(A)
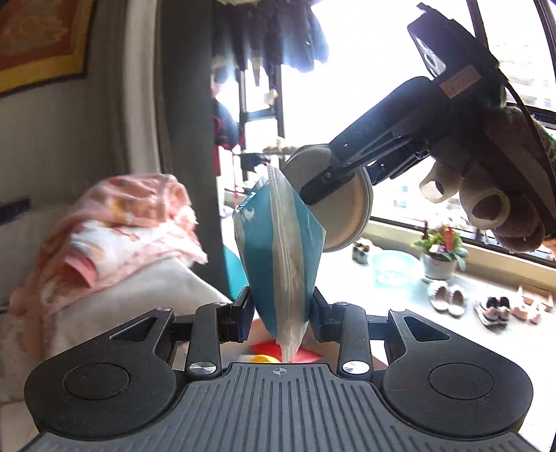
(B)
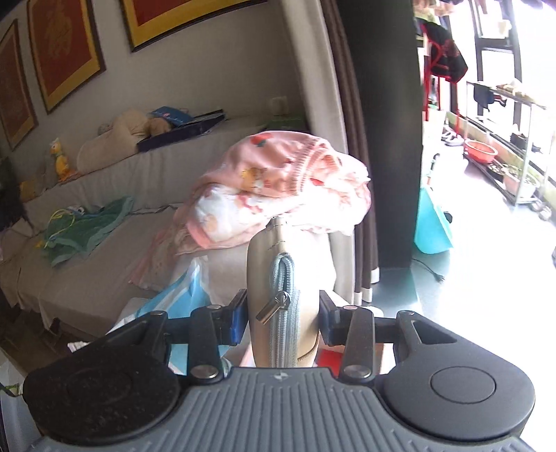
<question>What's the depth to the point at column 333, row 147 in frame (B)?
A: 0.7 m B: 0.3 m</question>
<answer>A: 0.7 m</answer>
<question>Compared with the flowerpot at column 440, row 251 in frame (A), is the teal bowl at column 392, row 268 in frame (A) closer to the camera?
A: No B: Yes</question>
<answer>A: No</answer>
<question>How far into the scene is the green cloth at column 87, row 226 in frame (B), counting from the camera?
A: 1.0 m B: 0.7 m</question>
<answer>A: 1.0 m</answer>
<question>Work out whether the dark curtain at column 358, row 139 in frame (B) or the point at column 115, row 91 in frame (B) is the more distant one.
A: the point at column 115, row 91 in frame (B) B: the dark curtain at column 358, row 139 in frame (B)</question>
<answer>A: the point at column 115, row 91 in frame (B)</answer>
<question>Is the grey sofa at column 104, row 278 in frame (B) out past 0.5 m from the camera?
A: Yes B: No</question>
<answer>A: Yes</answer>
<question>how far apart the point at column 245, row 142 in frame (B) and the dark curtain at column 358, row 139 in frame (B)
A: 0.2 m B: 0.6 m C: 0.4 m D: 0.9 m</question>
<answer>C: 0.4 m</answer>
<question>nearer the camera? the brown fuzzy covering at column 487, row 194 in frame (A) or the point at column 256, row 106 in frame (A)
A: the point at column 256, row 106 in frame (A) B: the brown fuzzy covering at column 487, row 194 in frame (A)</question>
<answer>B: the brown fuzzy covering at column 487, row 194 in frame (A)</answer>
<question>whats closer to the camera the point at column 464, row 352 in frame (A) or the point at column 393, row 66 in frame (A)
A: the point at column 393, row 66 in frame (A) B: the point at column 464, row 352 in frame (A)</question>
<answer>B: the point at column 464, row 352 in frame (A)</answer>
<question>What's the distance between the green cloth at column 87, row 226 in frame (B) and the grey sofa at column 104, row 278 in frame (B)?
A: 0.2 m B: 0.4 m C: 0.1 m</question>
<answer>B: 0.4 m</answer>
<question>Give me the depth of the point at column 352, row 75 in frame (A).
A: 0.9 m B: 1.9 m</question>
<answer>B: 1.9 m</answer>
